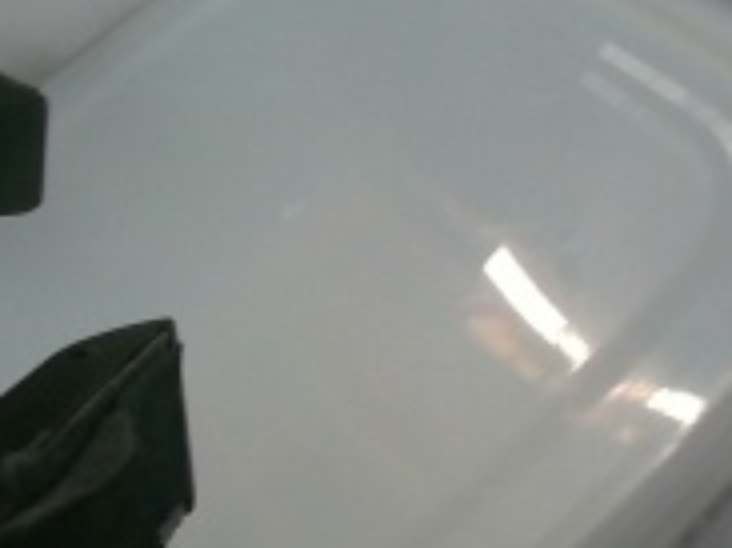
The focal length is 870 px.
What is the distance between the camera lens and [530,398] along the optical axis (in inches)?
6.57

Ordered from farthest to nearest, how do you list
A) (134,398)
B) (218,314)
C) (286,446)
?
(218,314) → (286,446) → (134,398)

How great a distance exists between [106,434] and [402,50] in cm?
17.1

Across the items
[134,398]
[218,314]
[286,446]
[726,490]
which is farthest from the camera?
[218,314]

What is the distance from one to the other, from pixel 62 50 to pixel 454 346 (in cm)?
17.2

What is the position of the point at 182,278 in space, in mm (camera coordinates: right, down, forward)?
(-43, 1, 216)

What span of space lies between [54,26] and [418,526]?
0.21 meters

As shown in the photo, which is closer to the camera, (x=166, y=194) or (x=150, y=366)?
(x=150, y=366)

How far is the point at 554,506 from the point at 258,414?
2.63 inches

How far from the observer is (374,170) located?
21.2 centimetres

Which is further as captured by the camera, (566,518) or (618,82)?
(618,82)

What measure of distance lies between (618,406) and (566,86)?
0.08 m

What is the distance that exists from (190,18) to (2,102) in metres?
0.15

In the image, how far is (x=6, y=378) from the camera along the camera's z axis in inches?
8.60

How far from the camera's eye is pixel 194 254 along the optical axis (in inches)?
8.61

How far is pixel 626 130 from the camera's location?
7.56 inches

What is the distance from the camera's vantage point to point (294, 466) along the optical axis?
17.8 centimetres

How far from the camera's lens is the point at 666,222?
6.92 inches

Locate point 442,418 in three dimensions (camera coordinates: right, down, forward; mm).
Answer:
(15, 29, 172)

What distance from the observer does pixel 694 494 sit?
0.477 feet

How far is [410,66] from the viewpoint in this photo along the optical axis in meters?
0.23

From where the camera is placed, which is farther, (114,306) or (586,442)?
(114,306)

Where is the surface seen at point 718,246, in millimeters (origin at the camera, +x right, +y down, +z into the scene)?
(71, -6, 169)
